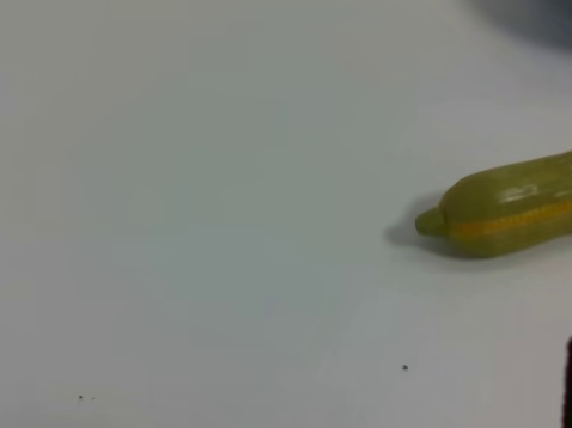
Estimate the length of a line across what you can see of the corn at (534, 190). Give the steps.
Physical size ~ 4.0 cm
Opposite edges: (527, 161), (547, 239)
Apparent size = sqrt((547 - 527)**2 + (239 - 161)**2) = 81 px
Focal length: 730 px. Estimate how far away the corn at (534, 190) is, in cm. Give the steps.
Distance = focal length * physical size / apparent size = 730 * 4.0 / 81 = 36.0 cm
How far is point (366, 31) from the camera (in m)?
0.523
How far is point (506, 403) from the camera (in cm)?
33.2
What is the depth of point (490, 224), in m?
0.354
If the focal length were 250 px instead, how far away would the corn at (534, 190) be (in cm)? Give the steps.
Distance = focal length * physical size / apparent size = 250 * 4.0 / 81 = 12.3 cm
